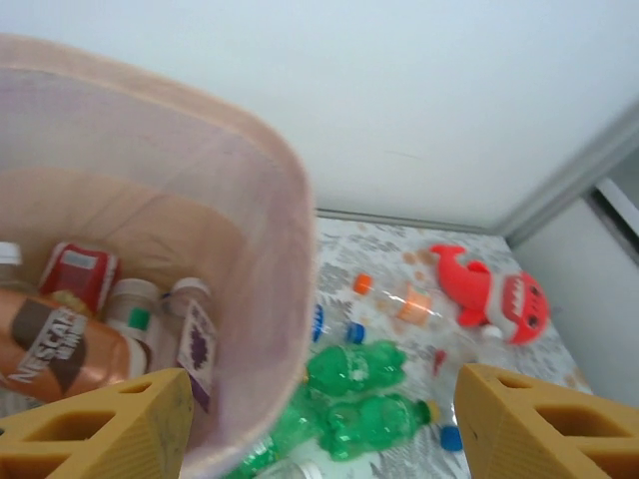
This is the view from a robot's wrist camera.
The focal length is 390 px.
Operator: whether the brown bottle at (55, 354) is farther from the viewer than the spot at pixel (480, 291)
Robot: Nope
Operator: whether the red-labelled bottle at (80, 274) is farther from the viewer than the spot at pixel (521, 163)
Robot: Nope
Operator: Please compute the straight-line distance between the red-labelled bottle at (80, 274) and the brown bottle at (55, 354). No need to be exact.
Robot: 13 cm
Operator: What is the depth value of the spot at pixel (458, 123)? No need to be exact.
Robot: 66 cm
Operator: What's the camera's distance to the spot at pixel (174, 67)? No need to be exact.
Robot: 48 cm
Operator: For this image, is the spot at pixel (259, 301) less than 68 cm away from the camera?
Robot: Yep
